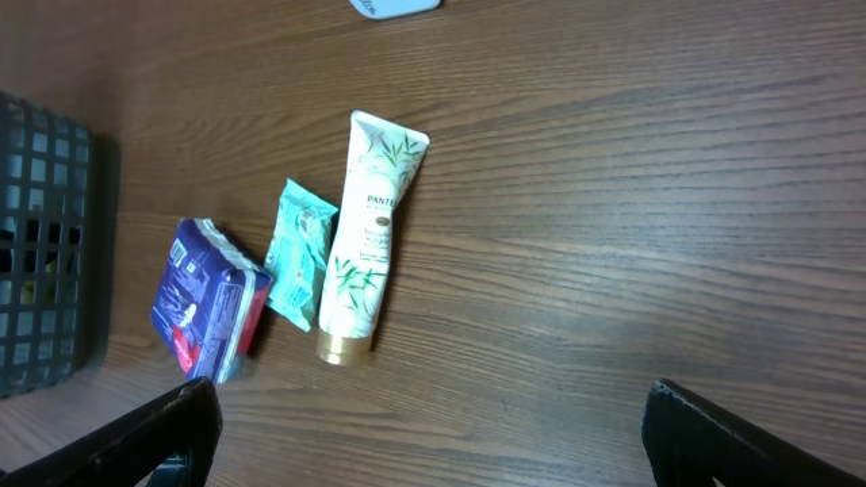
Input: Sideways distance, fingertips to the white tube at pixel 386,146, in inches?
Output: 1.5 to the left
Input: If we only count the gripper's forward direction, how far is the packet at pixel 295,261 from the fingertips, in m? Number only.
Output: 0.306
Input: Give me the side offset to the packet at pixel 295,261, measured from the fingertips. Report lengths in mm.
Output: 131 to the left
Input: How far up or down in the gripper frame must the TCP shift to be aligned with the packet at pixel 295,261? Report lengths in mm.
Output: 123 down
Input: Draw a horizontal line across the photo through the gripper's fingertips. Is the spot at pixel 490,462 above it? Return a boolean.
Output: false
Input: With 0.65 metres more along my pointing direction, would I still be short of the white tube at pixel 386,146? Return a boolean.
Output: false
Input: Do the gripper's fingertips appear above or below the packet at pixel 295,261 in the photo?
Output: below
